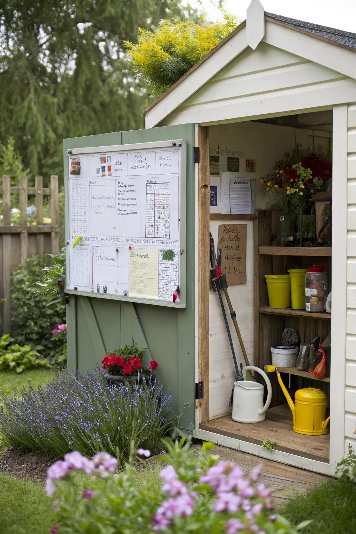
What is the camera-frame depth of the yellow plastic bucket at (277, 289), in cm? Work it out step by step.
Edges: (277, 274), (277, 308)
True span parallel to the image plane ~ 28.5 cm
Span in pixels = 308 - 274 = 34 px
Focal length ~ 600 px
Depth = focal length * true span / span in pixels = 600 * 28.5 / 34 = 502.9 cm
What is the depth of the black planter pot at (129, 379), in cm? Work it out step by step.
Edges: (104, 378), (150, 378)
True span parallel to the image plane ~ 35.6 cm
Span in pixels = 150 - 104 = 46 px
Depth = focal length * true span / span in pixels = 600 * 35.6 / 46 = 464.3 cm
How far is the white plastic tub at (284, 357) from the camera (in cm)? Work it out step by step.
Edges: (270, 352), (298, 352)
True span parallel to the image plane ~ 22.7 cm
Span in pixels = 298 - 270 = 28 px
Depth = focal length * true span / span in pixels = 600 * 22.7 / 28 = 486.4 cm
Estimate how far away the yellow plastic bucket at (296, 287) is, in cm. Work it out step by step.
Edges: (297, 268), (297, 310)
True span parallel to the image plane ~ 33.3 cm
Span in pixels = 310 - 268 = 42 px
Depth = focal length * true span / span in pixels = 600 * 33.3 / 42 = 475.7 cm
